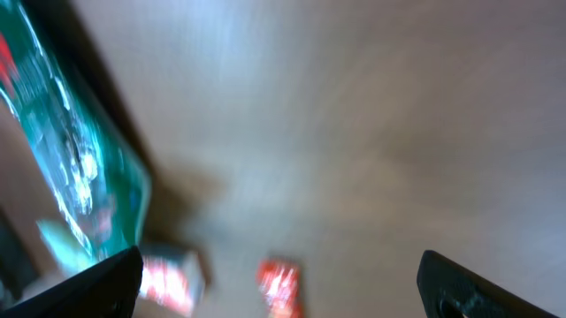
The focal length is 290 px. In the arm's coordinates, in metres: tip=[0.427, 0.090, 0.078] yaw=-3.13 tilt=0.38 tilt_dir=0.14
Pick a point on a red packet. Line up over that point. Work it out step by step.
Red packet: pixel (278, 273)
Spot straight below the gripper: (338, 150)
Offset right in the picture ≈ -0.036 m
Offset up in the picture ≈ -0.116 m
Picture right, in the arm's axes = (cos(yaw), sin(yaw)) = (cos(-3.13), sin(-3.13)) = (-1.000, -0.012)
Picture up, in the arm's axes = (-sin(yaw), cos(yaw)) = (0.012, -1.000)
Move = offset right × picture right + offset up × picture up = -0.036 × (-1.000, -0.012) + (-0.116) × (0.012, -1.000) = (0.035, 0.116) m
Goal = tip + move = (0.427, 0.090) + (0.035, 0.116) = (0.462, 0.206) m
Distance to move = √(0.035² + 0.116²) = 0.121 m
Lined up to begin with (within 0.02 m)? 0.121 ≥ 0.02, so no
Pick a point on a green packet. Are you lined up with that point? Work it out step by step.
Green packet: pixel (93, 169)
Spot straight below the gripper: (338, 150)
Offset right in the picture ≈ -0.203 m
Offset up in the picture ≈ -0.047 m
Picture right, in the arm's axes = (cos(yaw), sin(yaw)) = (cos(-3.13), sin(-3.13)) = (-1.000, -0.012)
Picture up, in the arm's axes = (-sin(yaw), cos(yaw)) = (0.012, -1.000)
Move = offset right × picture right + offset up × picture up = -0.203 × (-1.000, -0.012) + (-0.047) × (0.012, -1.000) = (0.202, 0.049) m
Goal = tip + move = (0.427, 0.090) + (0.202, 0.049) = (0.629, 0.139) m
Distance to move = √(0.202² + 0.049²) = 0.208 m
Lined up (within 0.02 m)? 0.208 ≥ 0.02, so no
